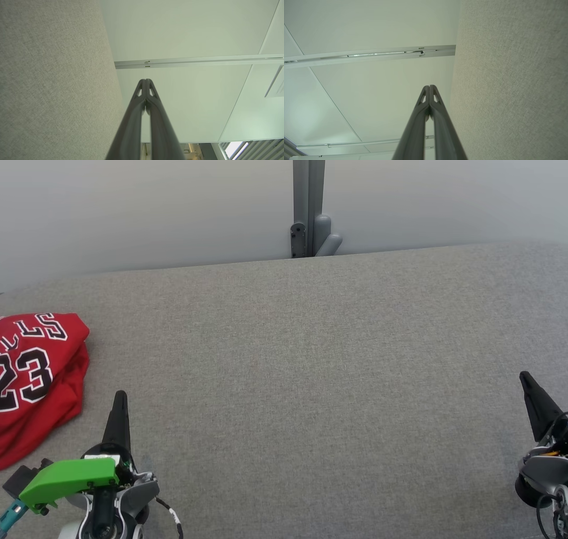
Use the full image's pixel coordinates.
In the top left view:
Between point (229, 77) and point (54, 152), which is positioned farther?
point (229, 77)

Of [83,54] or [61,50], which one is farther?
[83,54]

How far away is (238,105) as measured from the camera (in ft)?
2.896

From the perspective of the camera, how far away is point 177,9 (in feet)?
1.916

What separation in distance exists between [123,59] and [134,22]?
0.252 meters

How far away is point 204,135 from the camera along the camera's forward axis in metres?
1.106

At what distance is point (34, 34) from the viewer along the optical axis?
0.134 meters

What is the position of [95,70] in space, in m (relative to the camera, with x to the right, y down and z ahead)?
(-0.117, -0.017, 0.274)

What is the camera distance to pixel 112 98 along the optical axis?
1.237ft

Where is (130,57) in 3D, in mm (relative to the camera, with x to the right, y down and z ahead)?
(-76, -130, 746)

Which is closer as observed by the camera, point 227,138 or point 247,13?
point 247,13

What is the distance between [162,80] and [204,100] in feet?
1.296

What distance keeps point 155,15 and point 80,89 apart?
1.878 ft

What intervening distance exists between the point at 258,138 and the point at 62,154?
169.5cm

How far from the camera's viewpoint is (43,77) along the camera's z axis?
14.6cm

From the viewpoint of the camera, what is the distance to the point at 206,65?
0.738 meters

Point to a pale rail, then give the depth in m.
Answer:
(199, 60), 0.718 m

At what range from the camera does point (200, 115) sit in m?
0.975
